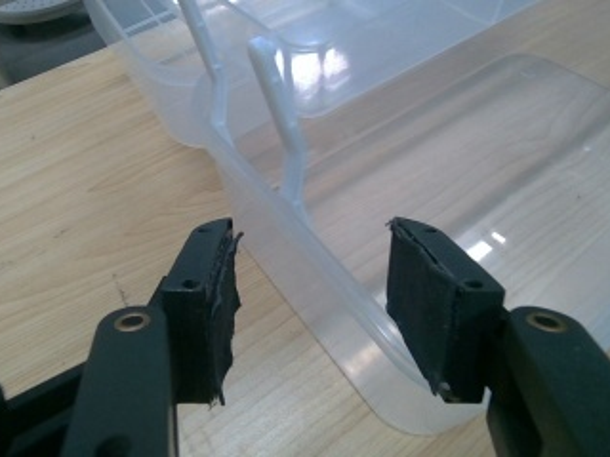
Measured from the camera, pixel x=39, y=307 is 23.9 centimeters away.
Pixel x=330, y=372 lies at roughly 21.7 centimeters from the camera.
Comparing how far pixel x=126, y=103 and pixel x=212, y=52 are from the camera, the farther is pixel x=126, y=103.
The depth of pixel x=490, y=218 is 27.2 centimeters.
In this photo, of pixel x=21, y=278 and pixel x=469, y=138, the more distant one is pixel x=469, y=138.
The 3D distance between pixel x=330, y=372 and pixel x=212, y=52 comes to 16.5 centimeters.
